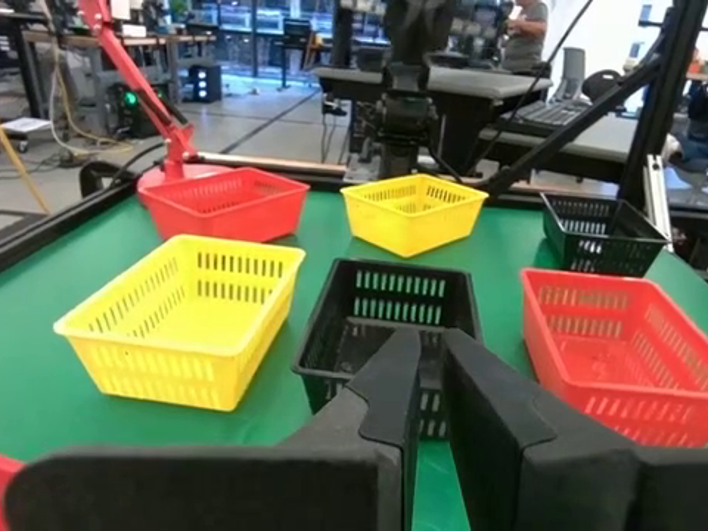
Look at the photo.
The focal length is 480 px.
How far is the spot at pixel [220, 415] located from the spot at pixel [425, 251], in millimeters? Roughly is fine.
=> 312
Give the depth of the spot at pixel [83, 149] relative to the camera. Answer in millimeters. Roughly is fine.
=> 3761
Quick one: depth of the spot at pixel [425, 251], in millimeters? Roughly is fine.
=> 540
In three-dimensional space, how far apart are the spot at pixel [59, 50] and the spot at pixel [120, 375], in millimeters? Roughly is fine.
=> 4361
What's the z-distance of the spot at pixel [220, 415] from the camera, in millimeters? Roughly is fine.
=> 297
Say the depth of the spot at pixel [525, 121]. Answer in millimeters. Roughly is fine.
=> 911
